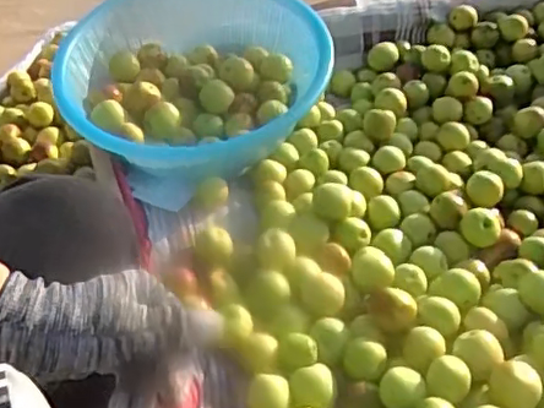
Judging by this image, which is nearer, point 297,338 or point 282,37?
point 297,338

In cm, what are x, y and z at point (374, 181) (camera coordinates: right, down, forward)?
(10.1, -2.2, 68.7)

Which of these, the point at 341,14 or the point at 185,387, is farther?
the point at 341,14

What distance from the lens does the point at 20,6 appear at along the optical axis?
4.900 feet

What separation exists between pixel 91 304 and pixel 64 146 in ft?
1.65

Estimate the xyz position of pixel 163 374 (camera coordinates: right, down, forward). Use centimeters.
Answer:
(-6.4, 9.9, 41.5)

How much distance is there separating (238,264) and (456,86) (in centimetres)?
33.3

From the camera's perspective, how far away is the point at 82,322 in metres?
0.39

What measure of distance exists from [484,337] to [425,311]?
50mm

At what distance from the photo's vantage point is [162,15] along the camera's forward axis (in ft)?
2.63

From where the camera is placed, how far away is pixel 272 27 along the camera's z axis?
2.597 feet

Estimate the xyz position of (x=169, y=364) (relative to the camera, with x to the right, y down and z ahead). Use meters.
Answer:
(-0.060, 0.093, 0.414)

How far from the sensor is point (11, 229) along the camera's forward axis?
52.0 cm

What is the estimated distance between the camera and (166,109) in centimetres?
68.2

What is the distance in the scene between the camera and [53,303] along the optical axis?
0.39m

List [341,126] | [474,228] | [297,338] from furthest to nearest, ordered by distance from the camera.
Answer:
[341,126]
[474,228]
[297,338]

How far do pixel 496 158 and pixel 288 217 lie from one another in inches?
8.71

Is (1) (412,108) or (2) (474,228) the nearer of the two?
(2) (474,228)

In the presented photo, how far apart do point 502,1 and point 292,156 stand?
36.5cm

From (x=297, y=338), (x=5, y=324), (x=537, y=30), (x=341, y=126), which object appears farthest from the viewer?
(x=537, y=30)

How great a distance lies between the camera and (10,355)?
38.9 cm

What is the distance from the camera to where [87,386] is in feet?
2.07

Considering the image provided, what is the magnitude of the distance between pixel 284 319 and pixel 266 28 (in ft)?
1.24
